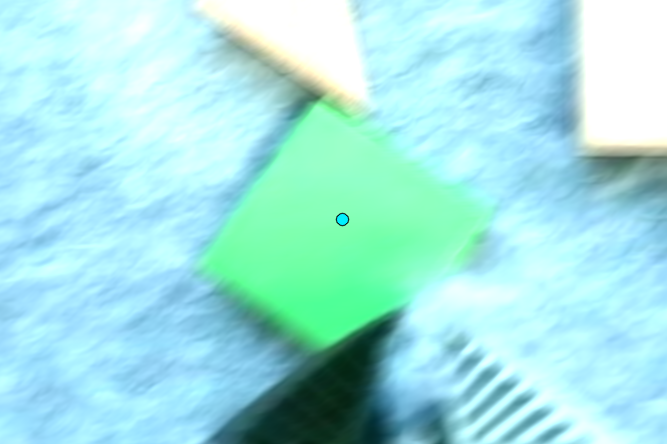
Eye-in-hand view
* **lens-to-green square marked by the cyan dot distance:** 12.9 centimetres.
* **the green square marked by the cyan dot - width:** 3.3 centimetres.
